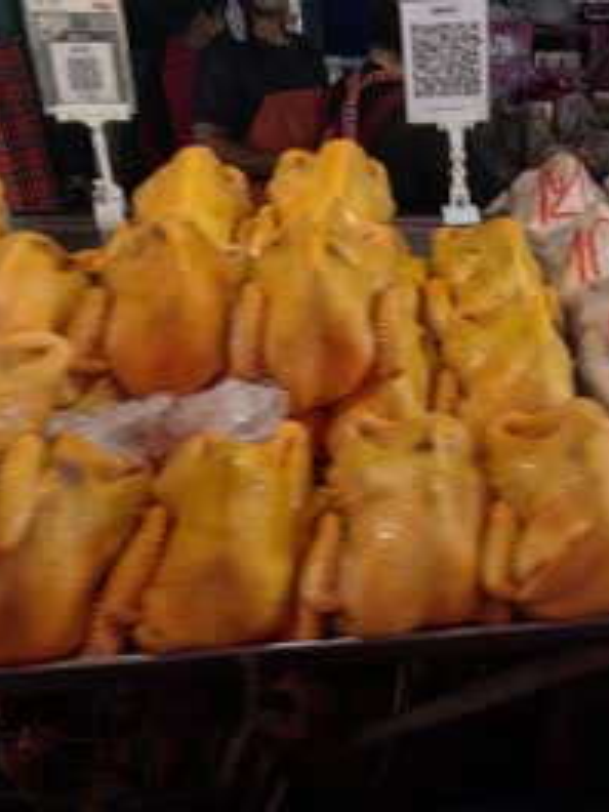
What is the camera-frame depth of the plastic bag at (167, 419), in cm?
132.8
